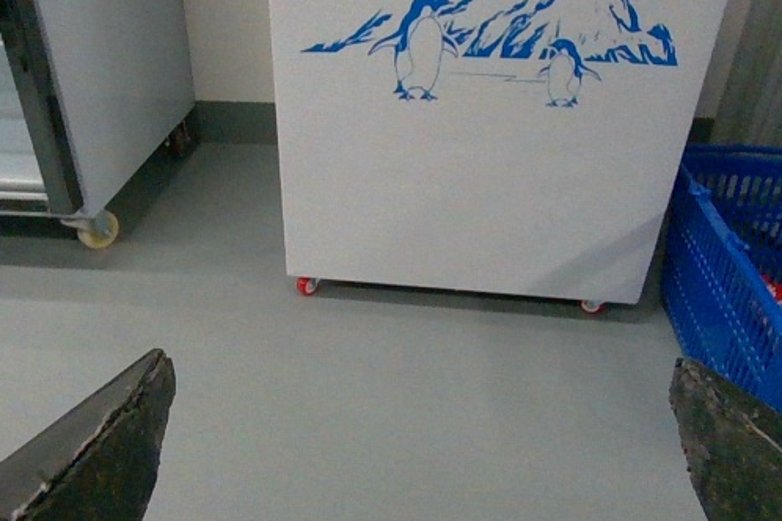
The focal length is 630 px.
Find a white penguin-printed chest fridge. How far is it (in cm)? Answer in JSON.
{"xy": [496, 25], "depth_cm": 70.0}
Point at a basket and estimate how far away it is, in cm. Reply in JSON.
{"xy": [779, 214], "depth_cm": 92.6}
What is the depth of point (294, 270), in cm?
90.9
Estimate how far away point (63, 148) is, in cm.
86.2
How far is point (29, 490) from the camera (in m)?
0.068
